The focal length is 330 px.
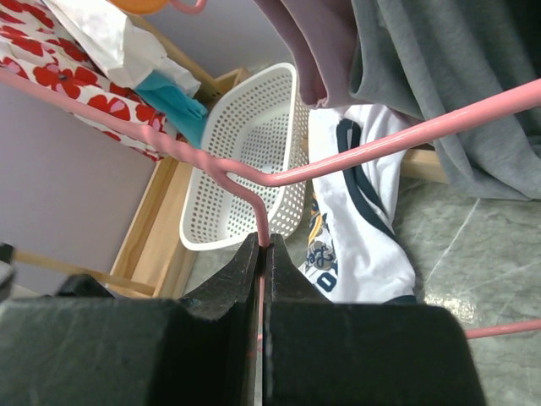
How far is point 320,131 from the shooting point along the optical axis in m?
0.454

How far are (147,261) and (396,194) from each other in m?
0.600

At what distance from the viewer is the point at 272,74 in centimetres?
63.8

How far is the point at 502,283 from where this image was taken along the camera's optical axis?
331mm

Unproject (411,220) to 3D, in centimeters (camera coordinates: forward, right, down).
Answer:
(42.1, 17.1, 2.4)

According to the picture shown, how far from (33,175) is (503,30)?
80.3 cm

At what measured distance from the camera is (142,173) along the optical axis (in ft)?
2.816

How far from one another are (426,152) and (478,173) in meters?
0.082

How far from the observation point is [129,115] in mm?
447

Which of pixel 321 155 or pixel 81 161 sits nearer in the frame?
pixel 321 155

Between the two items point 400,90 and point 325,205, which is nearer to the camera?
point 400,90

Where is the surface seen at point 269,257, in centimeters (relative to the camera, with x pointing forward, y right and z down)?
(11.2, -0.3, 1.9)

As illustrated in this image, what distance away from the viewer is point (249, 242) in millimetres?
131

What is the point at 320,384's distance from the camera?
1.14 inches

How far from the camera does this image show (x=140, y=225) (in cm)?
82.3

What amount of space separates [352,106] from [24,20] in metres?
0.525

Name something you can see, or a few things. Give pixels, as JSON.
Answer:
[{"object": "wire", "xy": [264, 222]}]

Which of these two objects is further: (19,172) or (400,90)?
(19,172)
